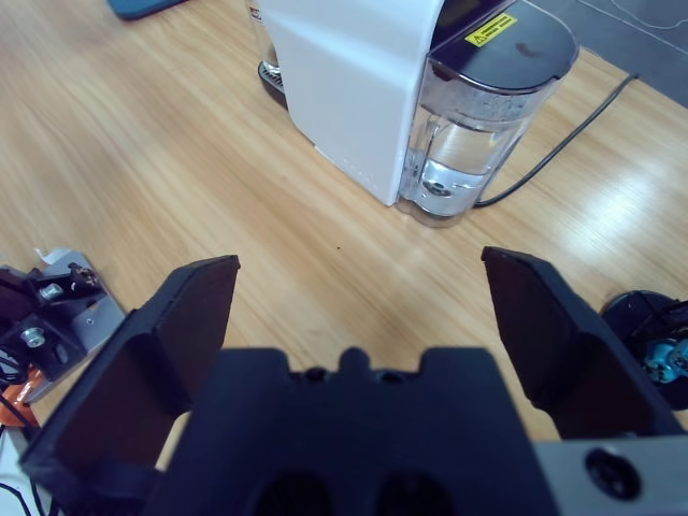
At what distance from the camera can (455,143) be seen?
9.57 inches

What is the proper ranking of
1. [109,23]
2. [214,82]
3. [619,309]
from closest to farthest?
[619,309] < [214,82] < [109,23]

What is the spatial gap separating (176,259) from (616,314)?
17.13 inches

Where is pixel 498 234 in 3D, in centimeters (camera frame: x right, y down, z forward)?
(15.6, -4.1, 34.2)

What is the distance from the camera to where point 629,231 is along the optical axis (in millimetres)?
344

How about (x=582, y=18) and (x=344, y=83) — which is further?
(x=582, y=18)

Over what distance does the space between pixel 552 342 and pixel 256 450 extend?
0.240ft

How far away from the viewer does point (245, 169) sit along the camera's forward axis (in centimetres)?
37.7

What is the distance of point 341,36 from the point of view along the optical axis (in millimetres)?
240

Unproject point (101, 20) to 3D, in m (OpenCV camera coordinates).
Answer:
(-0.409, -0.410, 0.497)

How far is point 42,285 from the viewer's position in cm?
27.7

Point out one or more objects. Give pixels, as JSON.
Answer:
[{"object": "water tank", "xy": [473, 129]}]

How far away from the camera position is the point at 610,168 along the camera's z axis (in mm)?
378

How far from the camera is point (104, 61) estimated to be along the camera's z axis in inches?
17.90

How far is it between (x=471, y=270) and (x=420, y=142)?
13.9 cm

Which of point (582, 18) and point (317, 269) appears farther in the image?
point (582, 18)

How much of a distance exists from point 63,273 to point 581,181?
565 millimetres

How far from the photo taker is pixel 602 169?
1.237 ft
